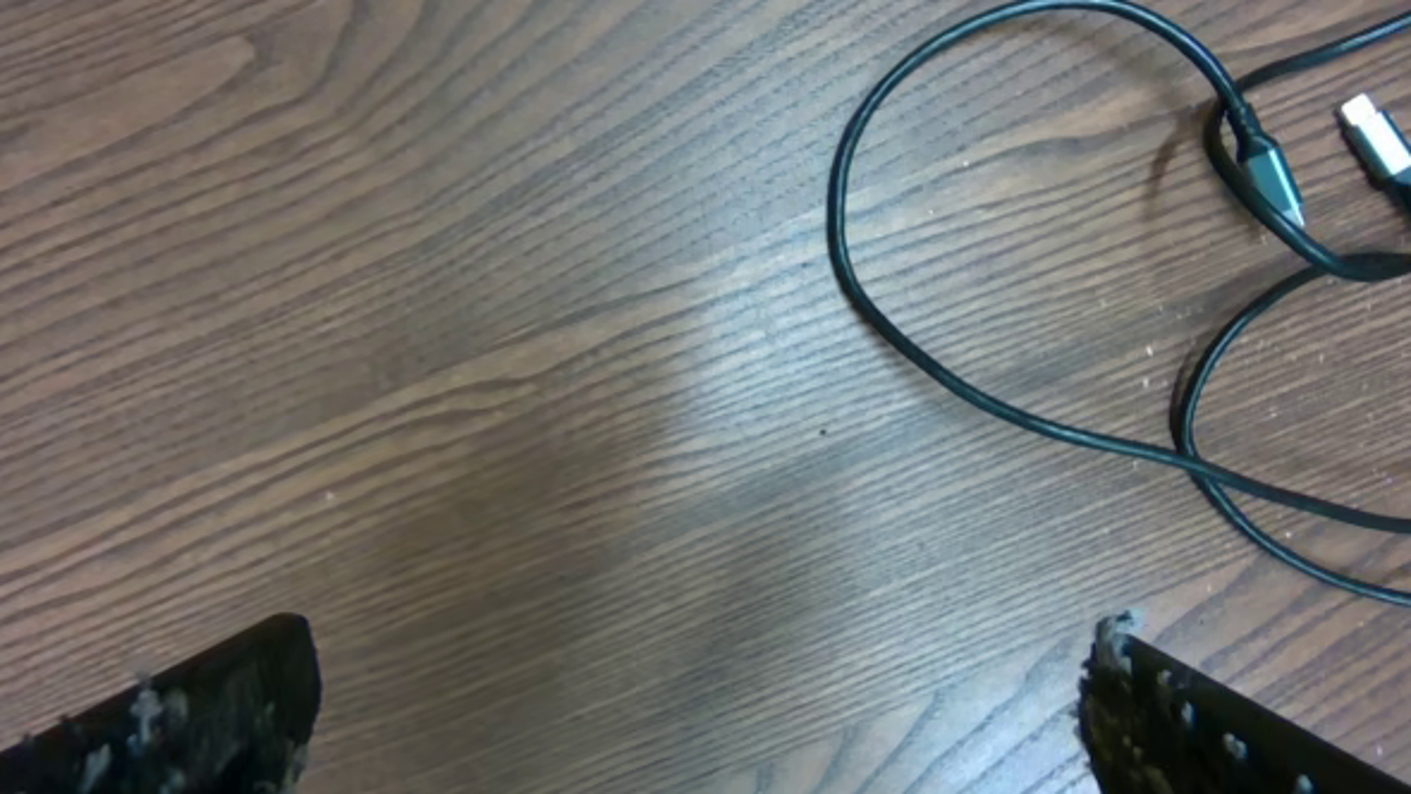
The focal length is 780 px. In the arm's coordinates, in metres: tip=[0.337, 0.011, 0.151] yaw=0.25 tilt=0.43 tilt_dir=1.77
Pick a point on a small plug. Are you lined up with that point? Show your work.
Small plug: pixel (1373, 137)
Going straight down, the gripper lands at: (700, 482)
Gap right in the picture ≈ 0.219 m
Gap up in the picture ≈ 0.115 m
Picture right, in the arm's axes = (cos(yaw), sin(yaw)) = (cos(0.25), sin(0.25)) = (0.969, 0.247)
Picture up, in the arm's axes = (-sin(yaw), cos(yaw)) = (-0.247, 0.969)
Move = gap right × picture right + gap up × picture up = 0.219 × (0.969, 0.247) + 0.115 × (-0.247, 0.969) = (0.184, 0.166) m
Target = tip + move = (0.337, 0.011) + (0.184, 0.166) = (0.521, 0.177) m
Length of the move = √(0.184² + 0.166²) = 0.248 m
Lined up (within 0.02 m)? 0.248 ≥ 0.02, so no
